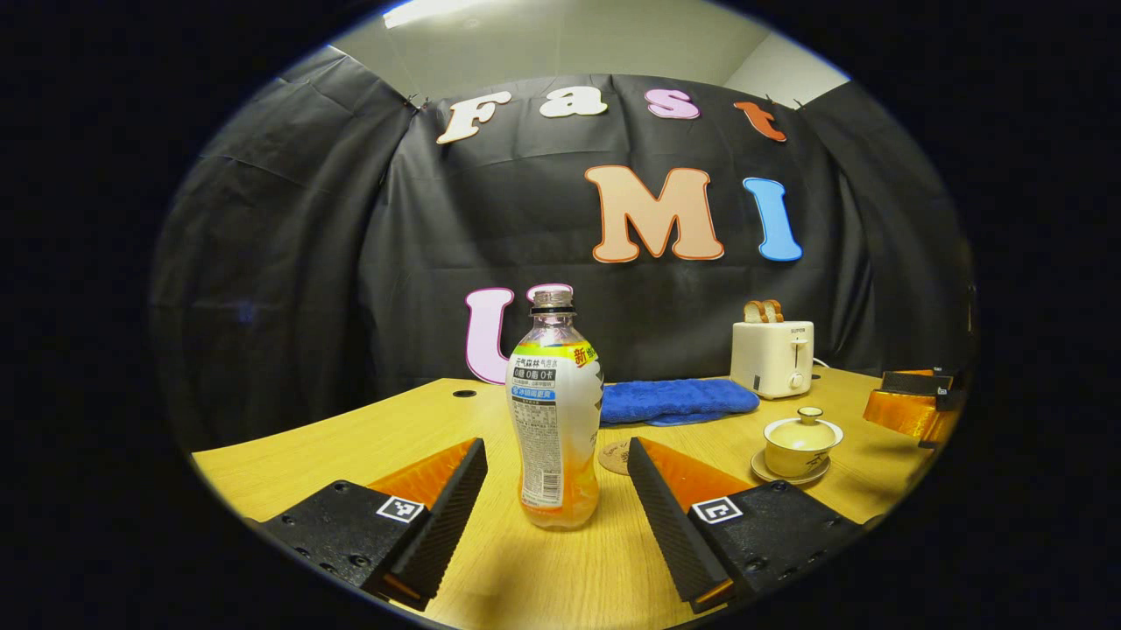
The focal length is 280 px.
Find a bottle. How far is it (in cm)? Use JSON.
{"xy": [554, 373], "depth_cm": 13.8}
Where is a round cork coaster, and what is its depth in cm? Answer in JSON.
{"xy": [613, 456], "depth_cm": 27.4}
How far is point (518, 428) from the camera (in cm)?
15.3
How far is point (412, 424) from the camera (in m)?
0.374
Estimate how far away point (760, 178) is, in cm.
58.8
